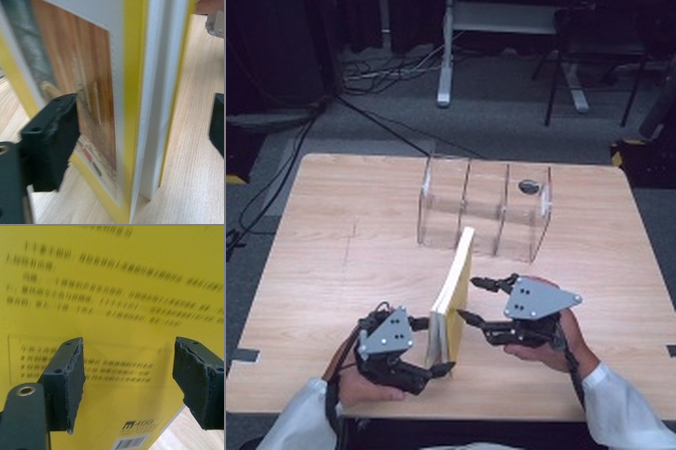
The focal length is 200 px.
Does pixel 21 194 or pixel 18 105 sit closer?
pixel 21 194

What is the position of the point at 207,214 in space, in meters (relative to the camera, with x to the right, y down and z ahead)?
(0.080, 0.086, 0.161)

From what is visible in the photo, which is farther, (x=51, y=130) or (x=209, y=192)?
(x=209, y=192)

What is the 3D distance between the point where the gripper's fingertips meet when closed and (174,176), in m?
0.10

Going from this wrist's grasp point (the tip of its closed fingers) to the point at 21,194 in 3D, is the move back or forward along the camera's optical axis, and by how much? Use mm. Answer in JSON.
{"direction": "back", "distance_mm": 53}

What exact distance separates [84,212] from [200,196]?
0.10m

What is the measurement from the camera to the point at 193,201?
6.67 inches

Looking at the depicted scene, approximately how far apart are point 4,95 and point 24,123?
0.07 metres

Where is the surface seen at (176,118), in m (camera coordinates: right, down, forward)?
(0.076, 0.008, 0.235)

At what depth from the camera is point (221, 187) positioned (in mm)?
175

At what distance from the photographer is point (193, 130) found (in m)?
0.22

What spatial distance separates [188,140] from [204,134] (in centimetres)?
2.2

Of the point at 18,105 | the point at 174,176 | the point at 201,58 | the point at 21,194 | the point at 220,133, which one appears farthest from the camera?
the point at 201,58

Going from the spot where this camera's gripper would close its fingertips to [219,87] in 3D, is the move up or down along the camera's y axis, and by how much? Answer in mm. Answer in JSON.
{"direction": "up", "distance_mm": 37}

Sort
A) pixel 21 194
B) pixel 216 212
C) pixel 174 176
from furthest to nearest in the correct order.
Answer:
pixel 174 176
pixel 216 212
pixel 21 194

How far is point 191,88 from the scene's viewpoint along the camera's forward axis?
0.898 ft

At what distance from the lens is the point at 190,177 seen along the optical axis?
18.4 cm

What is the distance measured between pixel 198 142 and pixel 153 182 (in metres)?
0.09

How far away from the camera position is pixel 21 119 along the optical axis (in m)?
0.25

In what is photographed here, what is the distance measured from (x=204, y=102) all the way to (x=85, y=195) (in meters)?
0.18

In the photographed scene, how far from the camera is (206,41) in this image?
1.195 feet

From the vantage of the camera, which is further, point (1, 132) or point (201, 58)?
point (201, 58)

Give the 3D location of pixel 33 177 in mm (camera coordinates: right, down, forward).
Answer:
(-29, 25, 79)

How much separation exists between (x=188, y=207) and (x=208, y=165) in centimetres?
4.9

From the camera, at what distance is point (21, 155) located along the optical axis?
0.248 ft

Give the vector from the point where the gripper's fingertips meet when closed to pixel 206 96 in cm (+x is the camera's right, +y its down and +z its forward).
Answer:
(10.6, -2.3, 15.1)

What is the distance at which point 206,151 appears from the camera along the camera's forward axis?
202mm
